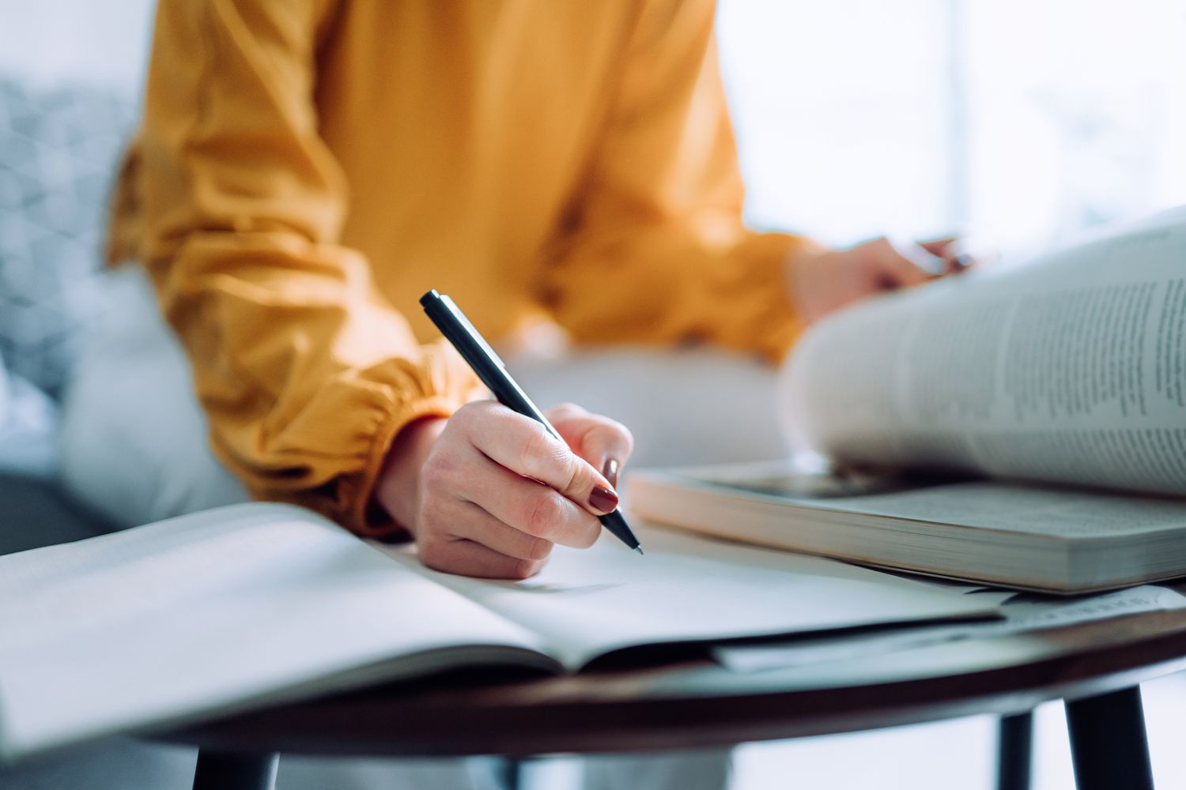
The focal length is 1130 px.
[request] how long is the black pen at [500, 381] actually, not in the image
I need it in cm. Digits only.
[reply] 13.2
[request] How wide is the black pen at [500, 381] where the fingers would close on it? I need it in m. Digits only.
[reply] 0.010
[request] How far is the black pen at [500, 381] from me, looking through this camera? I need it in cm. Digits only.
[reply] 44.5
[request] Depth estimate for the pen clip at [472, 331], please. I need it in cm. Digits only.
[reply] 45.2
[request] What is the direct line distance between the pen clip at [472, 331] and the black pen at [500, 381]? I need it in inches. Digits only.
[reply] 1.0
